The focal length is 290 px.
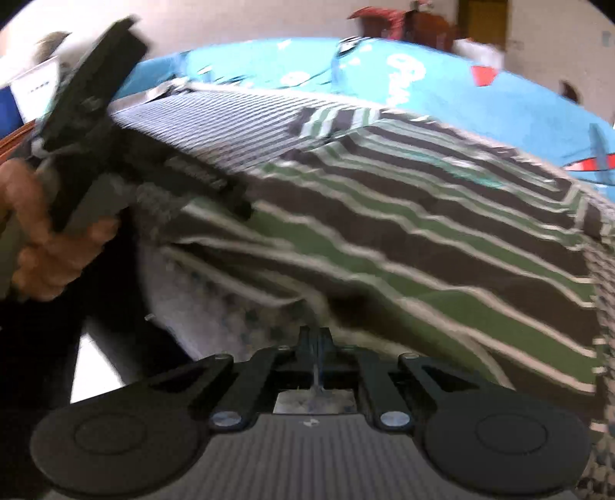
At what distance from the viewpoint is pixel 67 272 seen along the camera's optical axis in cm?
14.1

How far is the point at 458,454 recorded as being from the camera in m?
0.042

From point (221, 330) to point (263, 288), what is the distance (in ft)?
0.186

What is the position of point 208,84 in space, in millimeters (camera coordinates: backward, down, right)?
(-793, -625, -345)

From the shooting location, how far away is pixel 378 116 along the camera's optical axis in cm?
47.0

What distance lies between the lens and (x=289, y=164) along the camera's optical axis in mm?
312

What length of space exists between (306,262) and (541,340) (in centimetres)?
18.0

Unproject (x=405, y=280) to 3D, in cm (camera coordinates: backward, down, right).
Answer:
(-18.8, 0.9, 6.6)

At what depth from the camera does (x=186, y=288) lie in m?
0.247

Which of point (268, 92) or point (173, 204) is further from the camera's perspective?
point (268, 92)

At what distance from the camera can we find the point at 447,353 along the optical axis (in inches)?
6.01

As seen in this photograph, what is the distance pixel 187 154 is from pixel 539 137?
0.619m

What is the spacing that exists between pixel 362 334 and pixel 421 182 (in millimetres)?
209

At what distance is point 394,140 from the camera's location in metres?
0.396

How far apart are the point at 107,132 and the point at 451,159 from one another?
0.409 meters

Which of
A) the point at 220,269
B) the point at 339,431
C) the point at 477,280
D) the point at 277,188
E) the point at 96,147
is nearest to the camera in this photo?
the point at 339,431

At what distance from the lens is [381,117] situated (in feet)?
1.526

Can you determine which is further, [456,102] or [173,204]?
[456,102]

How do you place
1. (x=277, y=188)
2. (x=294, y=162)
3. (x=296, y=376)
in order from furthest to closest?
(x=294, y=162) > (x=277, y=188) > (x=296, y=376)

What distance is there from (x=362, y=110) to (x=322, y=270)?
45.5 centimetres

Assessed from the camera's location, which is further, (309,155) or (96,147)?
(309,155)

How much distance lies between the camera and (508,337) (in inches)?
5.94

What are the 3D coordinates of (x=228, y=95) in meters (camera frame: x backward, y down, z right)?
(-0.695, -0.496, -0.234)
